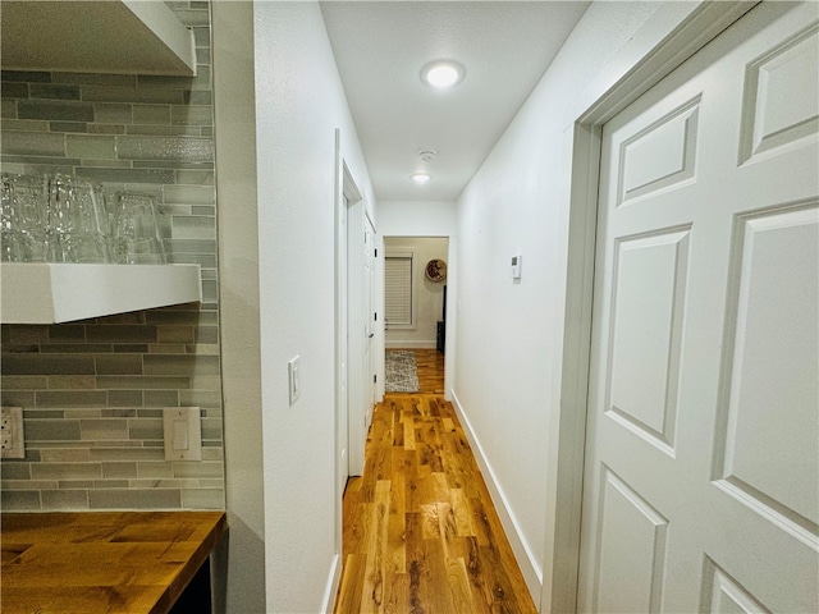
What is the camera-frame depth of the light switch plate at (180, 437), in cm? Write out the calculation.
Edges: (182, 407), (182, 460)
True span across the line of sight ≈ 11.7 cm
Span in pixels = 460 - 407 = 53 px
Focal length ≈ 340 px
Distance from the camera = focal length · true span / span in pixels = 340 · 11.7 / 53 = 75.1 cm
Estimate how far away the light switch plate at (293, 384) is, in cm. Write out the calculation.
Edges: (293, 357), (293, 405)
True span across the line of sight ≈ 13.5 cm
Span in pixels = 405 - 357 = 48 px
Distance from the camera = focal length · true span / span in pixels = 340 · 13.5 / 48 = 95.6 cm
